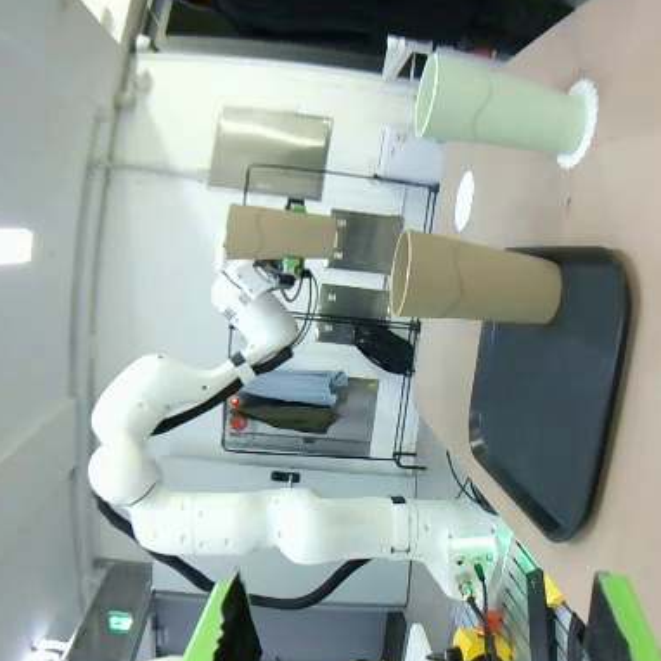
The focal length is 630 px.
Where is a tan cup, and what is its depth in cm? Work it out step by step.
Pixel: (445, 277)
Endpoints: (472, 319), (480, 247)
Apparent size = √((480 − 472)² + (319 − 247)²) = 72 px
True size ≈ 7.0 cm
Distance = focal length × true size / apparent size = 630 × 7.0 / 72 = 61.2 cm
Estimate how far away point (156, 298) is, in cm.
402.0
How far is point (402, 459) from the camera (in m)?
4.508
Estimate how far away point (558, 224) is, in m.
0.619
